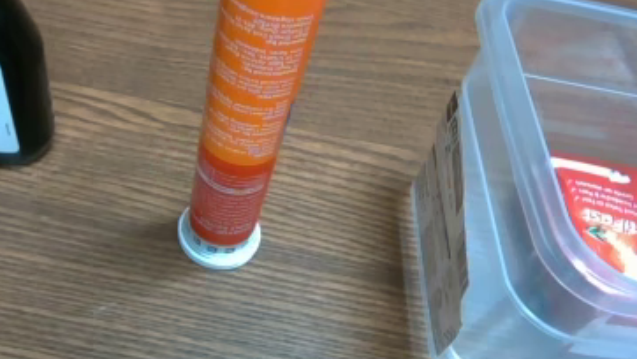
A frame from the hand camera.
Of the container at x=493, y=259 and the spot at x=161, y=118, the one nearer the lens is the container at x=493, y=259.
Of the spot at x=600, y=57 and the spot at x=312, y=95, the one nearer the lens is the spot at x=600, y=57.
Of the spot at x=51, y=113 and the spot at x=125, y=74, the one nearer the lens is the spot at x=51, y=113.
Of the spot at x=352, y=263 and the spot at x=539, y=203, the one nearer the lens is the spot at x=539, y=203.
The container at x=493, y=259 lies at a distance from the spot at x=600, y=57 of about 11 cm.
